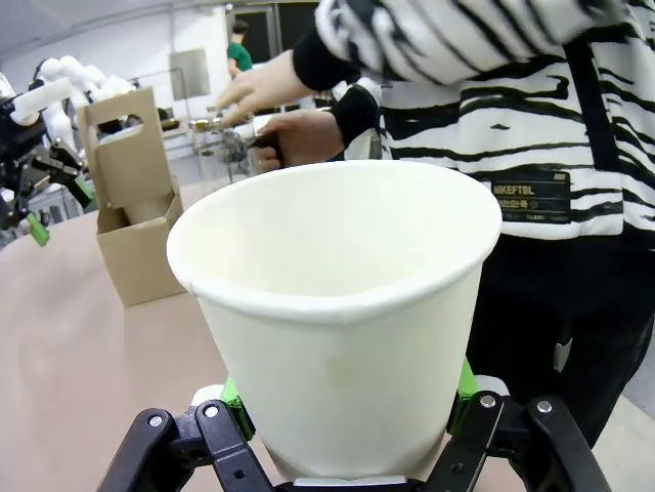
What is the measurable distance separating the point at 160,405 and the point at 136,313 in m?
0.148

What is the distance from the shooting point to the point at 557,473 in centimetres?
6.4

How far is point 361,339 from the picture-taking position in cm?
6.4

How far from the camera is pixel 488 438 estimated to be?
0.259 feet

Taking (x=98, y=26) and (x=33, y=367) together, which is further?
(x=98, y=26)

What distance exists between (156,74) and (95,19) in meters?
1.394

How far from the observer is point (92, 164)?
0.347m

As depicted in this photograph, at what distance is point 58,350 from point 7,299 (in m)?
0.222

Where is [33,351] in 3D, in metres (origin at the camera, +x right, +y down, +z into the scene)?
(-0.324, 0.106, 0.308)

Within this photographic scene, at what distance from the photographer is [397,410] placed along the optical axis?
0.077 meters

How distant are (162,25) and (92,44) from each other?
3.657 feet

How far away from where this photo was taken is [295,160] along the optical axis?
42.6 centimetres

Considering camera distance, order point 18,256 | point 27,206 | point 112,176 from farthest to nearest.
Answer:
point 18,256, point 112,176, point 27,206

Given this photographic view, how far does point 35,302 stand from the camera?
39.5 cm

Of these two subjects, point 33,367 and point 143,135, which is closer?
point 33,367

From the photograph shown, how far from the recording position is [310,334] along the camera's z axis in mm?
63

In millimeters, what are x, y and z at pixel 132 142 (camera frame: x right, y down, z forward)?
(-228, -130, 380)

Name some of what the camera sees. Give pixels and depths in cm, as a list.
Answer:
- back wall (133, 46): 438.0 cm
